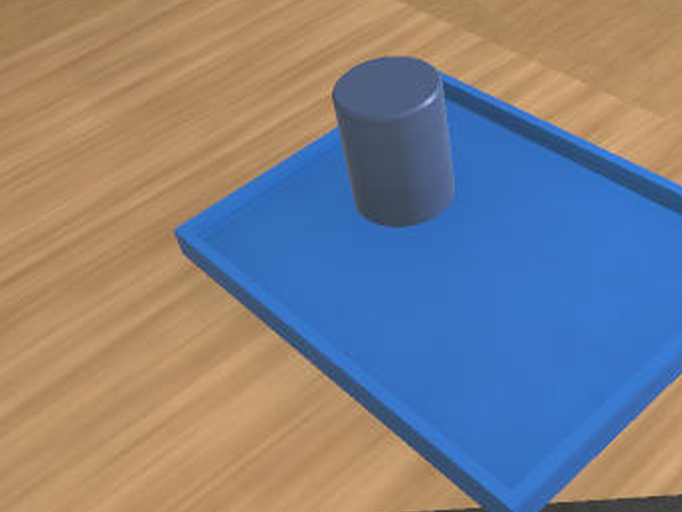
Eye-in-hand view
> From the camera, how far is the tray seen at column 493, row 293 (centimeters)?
Close to 27.3cm.
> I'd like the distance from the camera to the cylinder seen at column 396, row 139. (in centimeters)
The cylinder seen at column 396, row 139 sits about 27.5cm away.
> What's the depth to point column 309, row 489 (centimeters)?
Roughly 24.2cm from the viewpoint.
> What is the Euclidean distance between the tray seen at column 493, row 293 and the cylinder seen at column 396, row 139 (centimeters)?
My estimate is 5.2cm.
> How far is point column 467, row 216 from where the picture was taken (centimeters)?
Around 29.8cm.
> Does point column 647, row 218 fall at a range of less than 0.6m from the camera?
Yes
